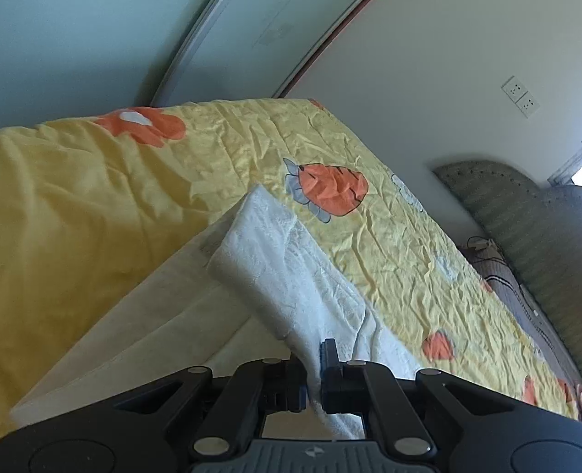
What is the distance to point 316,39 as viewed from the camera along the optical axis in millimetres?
1279

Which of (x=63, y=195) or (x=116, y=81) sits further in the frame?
(x=116, y=81)

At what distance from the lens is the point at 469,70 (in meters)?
1.17

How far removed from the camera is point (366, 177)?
0.60 m

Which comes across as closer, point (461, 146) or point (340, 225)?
point (340, 225)

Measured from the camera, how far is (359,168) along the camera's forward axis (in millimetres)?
603

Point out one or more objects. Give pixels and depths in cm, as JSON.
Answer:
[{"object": "padded headboard", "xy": [569, 258], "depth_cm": 120.3}, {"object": "yellow bedspread", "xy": [88, 198], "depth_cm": 20.4}]

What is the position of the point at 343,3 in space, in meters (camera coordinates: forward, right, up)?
(1.140, 0.192, 0.951)

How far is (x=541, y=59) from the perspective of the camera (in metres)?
1.01

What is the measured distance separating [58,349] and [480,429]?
0.18 m

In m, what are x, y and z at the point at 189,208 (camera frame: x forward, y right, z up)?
(0.267, -0.081, 0.023)

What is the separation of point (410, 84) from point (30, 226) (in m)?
1.47

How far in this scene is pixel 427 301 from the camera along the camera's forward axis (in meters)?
0.46

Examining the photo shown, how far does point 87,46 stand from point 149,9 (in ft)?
0.50

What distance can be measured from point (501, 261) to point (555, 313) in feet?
1.88

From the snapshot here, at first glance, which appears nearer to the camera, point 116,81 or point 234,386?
point 234,386

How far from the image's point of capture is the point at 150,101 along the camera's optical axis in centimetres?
84.4

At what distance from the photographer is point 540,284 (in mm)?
1308
